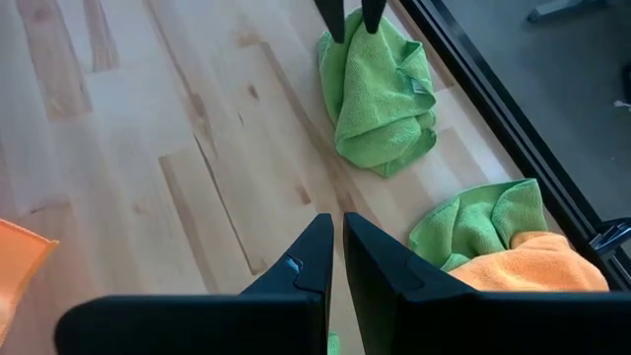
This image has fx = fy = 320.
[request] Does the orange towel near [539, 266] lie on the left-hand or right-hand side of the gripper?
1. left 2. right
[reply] 2
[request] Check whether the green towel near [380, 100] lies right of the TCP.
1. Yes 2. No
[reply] 1
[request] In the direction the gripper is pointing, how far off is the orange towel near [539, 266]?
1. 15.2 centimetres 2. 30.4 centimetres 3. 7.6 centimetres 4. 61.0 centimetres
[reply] 1
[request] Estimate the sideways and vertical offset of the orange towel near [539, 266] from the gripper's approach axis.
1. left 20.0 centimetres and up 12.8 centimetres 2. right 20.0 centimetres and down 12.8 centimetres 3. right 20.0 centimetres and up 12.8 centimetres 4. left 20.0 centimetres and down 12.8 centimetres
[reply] 2
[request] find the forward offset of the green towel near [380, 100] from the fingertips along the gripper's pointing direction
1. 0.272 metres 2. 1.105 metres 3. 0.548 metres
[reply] 1
